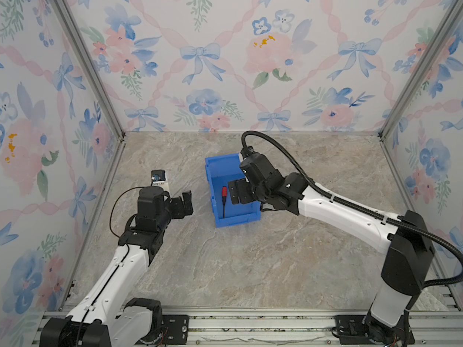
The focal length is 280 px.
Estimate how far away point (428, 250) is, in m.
0.487
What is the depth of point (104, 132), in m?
1.154
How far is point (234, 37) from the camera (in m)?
0.937
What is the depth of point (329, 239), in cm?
92.4
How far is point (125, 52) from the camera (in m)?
0.969
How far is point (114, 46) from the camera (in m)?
0.953
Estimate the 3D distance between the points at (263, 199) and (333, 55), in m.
0.636
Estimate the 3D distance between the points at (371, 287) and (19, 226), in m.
0.963
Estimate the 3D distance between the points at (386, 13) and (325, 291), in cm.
87.7
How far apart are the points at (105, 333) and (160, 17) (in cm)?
85.9
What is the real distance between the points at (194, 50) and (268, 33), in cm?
26.5
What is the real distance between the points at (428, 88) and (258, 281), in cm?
89.5
